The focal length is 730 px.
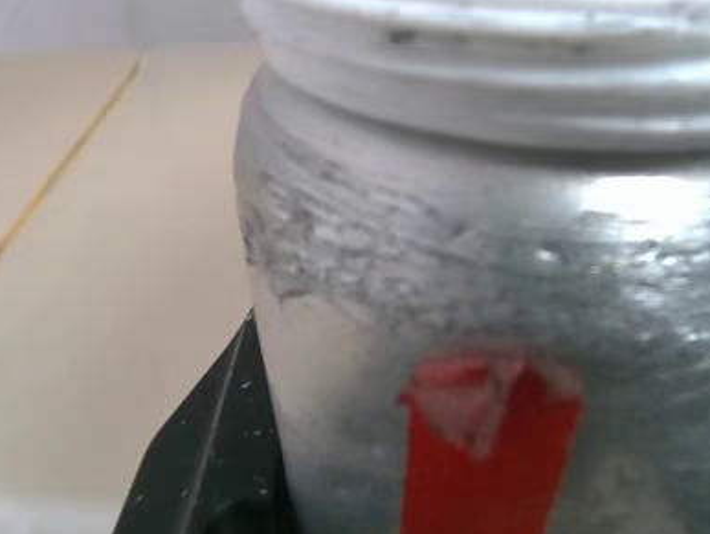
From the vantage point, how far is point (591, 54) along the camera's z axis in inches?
1.85

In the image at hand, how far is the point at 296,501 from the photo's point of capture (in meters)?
0.063

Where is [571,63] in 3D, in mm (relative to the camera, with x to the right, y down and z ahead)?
(15, -14, 48)

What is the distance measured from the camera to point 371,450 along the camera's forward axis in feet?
0.183

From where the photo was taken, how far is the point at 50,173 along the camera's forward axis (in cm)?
42.9

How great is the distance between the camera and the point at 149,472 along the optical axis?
0.210ft

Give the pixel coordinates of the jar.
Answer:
(547, 265)

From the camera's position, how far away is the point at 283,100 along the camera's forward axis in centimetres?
5.7

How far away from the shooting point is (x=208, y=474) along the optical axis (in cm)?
6.3

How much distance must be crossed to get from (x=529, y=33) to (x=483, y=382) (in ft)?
0.083

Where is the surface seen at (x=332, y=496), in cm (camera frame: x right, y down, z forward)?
(-0.2, 1.9, 5.9)

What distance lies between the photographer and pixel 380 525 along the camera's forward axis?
0.189 feet
